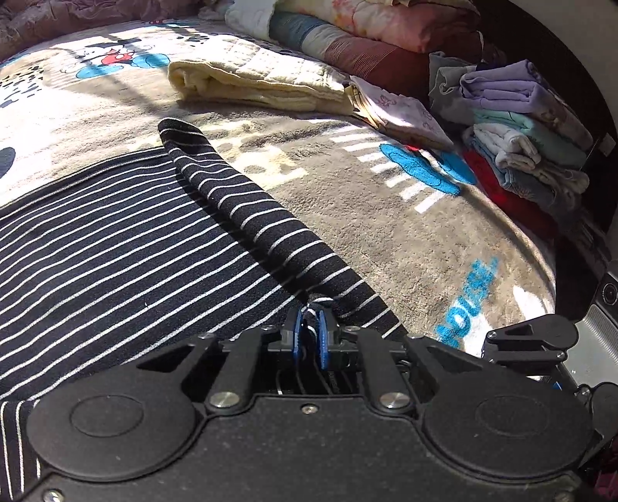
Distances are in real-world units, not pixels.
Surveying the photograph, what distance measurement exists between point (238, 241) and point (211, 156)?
91 millimetres

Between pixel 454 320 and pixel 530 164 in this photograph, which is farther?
pixel 530 164

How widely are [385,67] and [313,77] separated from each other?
279 millimetres

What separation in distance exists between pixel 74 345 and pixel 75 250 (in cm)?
6.5

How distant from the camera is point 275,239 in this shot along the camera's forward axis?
17.5 centimetres

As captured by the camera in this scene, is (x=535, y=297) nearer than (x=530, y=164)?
Yes

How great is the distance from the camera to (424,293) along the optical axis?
0.217m

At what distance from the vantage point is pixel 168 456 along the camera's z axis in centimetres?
4.0

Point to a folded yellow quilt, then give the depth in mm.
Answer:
[251, 80], 325 mm

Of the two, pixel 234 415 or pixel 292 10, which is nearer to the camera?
pixel 234 415

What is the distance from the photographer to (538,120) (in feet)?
1.012

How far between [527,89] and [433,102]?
0.833 ft

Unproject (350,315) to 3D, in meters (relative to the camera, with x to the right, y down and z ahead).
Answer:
(0.022, 0.036, 0.153)

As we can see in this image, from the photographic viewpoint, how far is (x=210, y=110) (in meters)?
0.296

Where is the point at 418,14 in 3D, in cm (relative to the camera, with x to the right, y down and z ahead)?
(24.6, -53.6, 46.0)

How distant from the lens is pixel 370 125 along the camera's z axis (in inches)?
17.13

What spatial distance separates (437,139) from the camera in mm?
454

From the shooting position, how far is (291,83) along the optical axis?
350 mm
